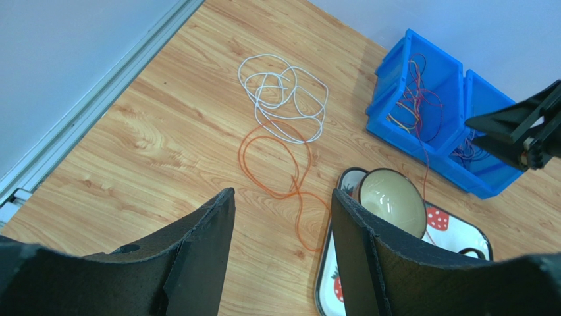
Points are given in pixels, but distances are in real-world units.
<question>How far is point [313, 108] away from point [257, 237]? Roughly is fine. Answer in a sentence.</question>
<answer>In the real scene, point [313, 108] and point [257, 237] are separated by 28 cm, point to point.</answer>
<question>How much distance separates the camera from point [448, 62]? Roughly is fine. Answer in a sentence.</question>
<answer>The depth of point [448, 62] is 63 cm.</answer>
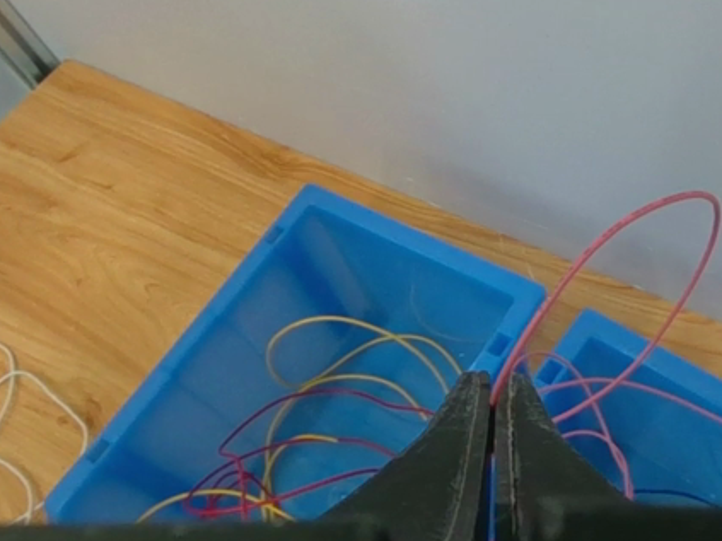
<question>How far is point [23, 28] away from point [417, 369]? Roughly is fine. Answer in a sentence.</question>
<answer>In the real scene, point [23, 28] and point [417, 369] are separated by 52 cm, point to point.</answer>
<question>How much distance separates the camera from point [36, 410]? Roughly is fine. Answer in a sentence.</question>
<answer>The depth of point [36, 410] is 53 cm.</answer>
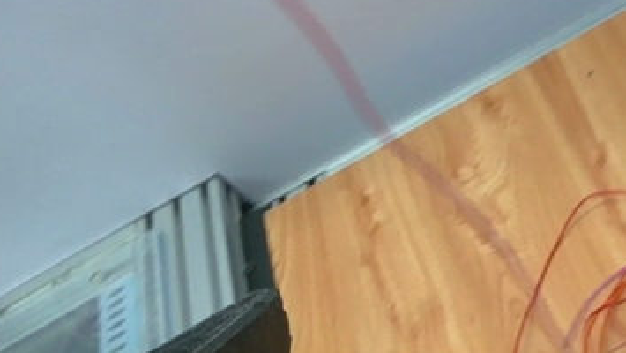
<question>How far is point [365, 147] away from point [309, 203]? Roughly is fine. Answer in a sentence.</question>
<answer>In the real scene, point [365, 147] and point [309, 203] are separated by 8 cm, point to point.</answer>
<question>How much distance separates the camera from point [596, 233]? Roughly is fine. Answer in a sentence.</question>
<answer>The depth of point [596, 233] is 46 cm.</answer>
